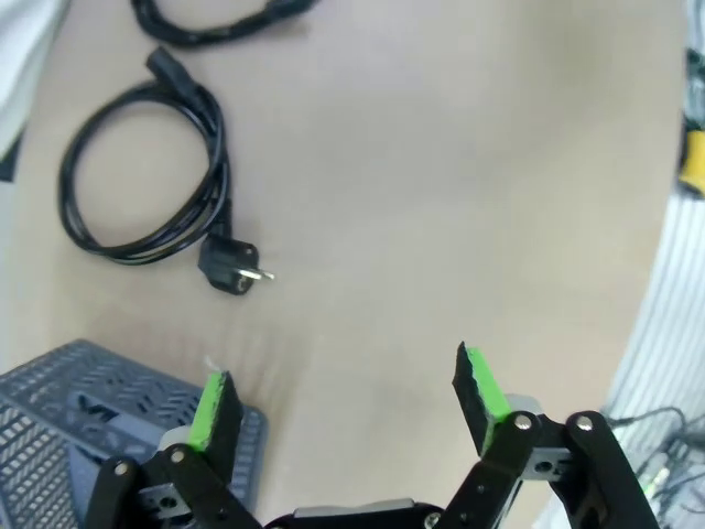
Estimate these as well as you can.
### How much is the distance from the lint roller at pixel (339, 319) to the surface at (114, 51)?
I can't see the lint roller here.

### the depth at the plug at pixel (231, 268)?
26.0 cm.

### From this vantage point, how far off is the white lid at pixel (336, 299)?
No white lid in view, so I can't say.

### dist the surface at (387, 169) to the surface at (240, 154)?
10.8 cm.

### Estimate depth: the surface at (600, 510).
6.5 cm.

